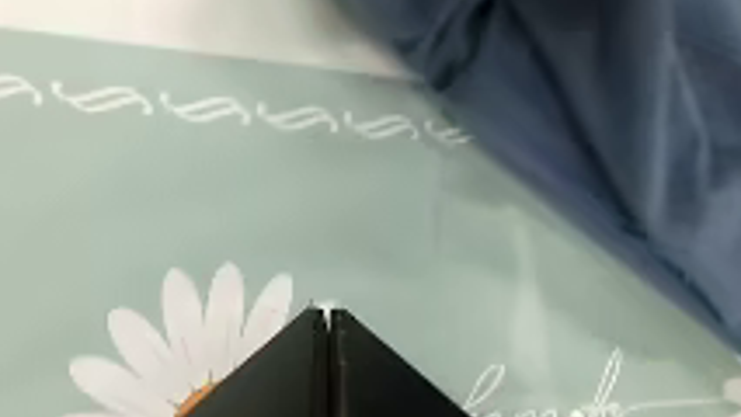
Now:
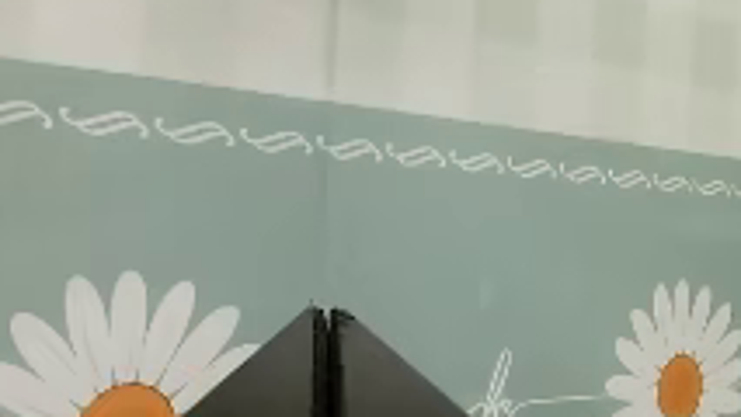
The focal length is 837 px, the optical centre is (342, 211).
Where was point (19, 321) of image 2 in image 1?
[115, 315]
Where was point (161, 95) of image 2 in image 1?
[262, 77]
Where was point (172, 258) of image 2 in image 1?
[270, 250]
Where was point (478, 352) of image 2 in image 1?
[587, 351]
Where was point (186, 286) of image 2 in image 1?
[284, 279]
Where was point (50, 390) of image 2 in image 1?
[145, 386]
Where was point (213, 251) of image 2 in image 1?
[313, 243]
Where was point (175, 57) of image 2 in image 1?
[277, 36]
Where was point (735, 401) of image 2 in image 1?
out of view
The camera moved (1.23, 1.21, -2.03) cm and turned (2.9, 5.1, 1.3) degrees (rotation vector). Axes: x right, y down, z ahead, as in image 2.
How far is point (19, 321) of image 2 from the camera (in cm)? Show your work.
Same point in image 1: (115, 315)
Lens distortion: small
Without the rotation = (115, 315) rotated by (-2.9, -5.1, -1.3) degrees = (34, 368)
Parallax in y = 368 − 321 = 47 px
Pixels from centre = 368 − 211 = 157 px
Depth = (focal length × move down − pixels from centre × move ahead) ÷ parallax = (837 × 1.21 − 157 × (-2.03)) ÷ 47 = (1012.77 − (-318.71)) ÷ 47 = 1331.48 ÷ 47 = 28.3 cm
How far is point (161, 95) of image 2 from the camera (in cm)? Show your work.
Same point in image 1: (262, 77)
Lens distortion: small
Without the rotation = (262, 77) rotated by (-2.9, -5.1, -1.3) degrees = (184, 121)
Parallax in y = 121 − 95 = 26 px
Pixels from centre = 121 − 211 = -90 px
Depth = (focal length × move down − pixels from centre × move ahead) ÷ parallax = (837 × 1.21 − (-90) × (-2.03)) ÷ 26 = (1012.77 − 182.7) ÷ 26 = 830.07 ÷ 26 = 31.9 cm
